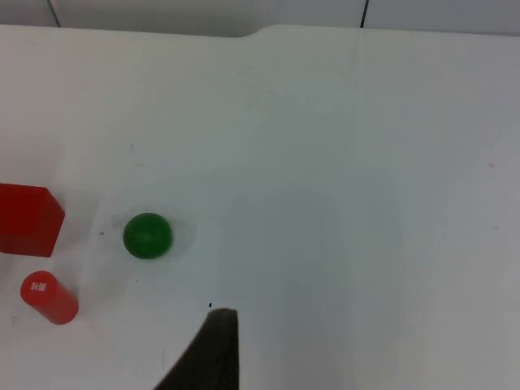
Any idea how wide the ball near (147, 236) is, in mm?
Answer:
45
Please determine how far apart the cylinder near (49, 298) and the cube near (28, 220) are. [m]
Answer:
0.083
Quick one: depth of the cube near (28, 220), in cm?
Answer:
43.7
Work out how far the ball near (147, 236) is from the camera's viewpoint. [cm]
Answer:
44.6
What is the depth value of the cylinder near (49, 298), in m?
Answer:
0.393
